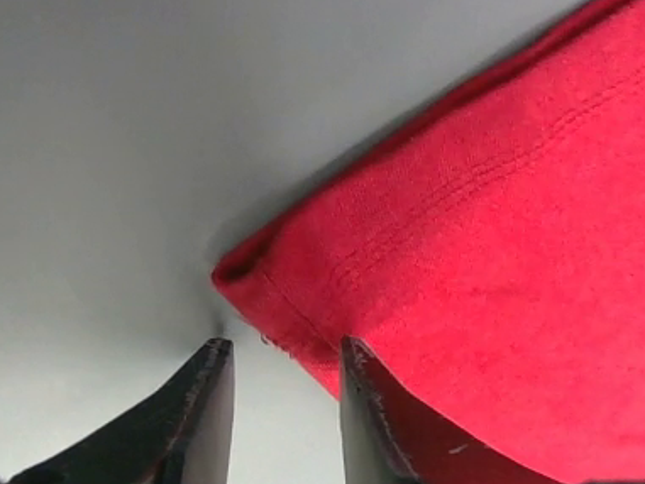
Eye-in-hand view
The horizontal offset in the image from the tool tip to the red cloth at (569,256) is 7.5 cm right.
The red cloth at (569,256) lies ahead of the gripper tips, along the gripper axis, by 3.3 cm.
